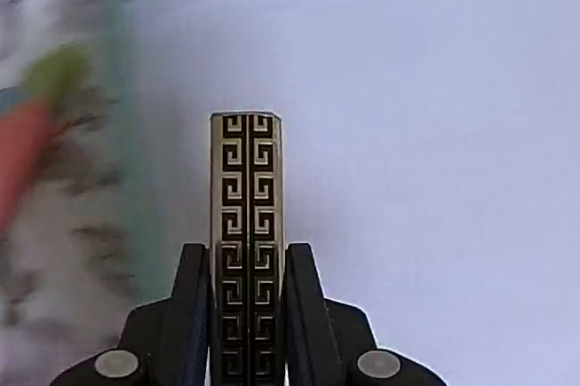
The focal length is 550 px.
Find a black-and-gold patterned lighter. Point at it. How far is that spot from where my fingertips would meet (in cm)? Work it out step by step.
Where the fingertips would meet: pixel (244, 267), depth ≈ 12.9 cm
Black-and-gold patterned lighter: pixel (248, 273), depth ≈ 10.3 cm
Ahead = object depth - fingertip depth = 10.3 - 12.9 = -2.6 cm
Right of the fingertips ≈ 0.1 cm
Down from the fingertips ≈ -0.6 cm
Total distance = √(ahead² + right² + down²) = √((-2.6)² + 0.1² + (-0.6)²) = 2.7 cm
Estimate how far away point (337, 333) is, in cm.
8.7
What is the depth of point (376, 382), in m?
0.07
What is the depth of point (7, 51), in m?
0.27
